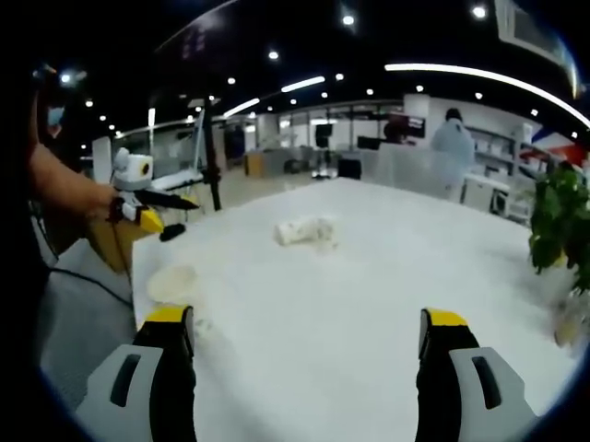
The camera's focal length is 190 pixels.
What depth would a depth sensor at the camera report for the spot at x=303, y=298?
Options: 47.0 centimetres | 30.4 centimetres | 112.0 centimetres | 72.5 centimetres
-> 30.4 centimetres
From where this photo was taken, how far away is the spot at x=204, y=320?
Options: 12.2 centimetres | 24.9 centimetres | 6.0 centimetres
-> 24.9 centimetres
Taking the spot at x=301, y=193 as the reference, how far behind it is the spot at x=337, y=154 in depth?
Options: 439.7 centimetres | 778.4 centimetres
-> 439.7 centimetres
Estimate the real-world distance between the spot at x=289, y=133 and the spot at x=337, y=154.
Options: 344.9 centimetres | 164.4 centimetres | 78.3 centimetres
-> 164.4 centimetres
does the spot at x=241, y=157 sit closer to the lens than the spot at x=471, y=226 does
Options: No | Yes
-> No
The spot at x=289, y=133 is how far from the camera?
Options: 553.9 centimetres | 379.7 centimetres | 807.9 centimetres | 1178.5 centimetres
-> 553.9 centimetres
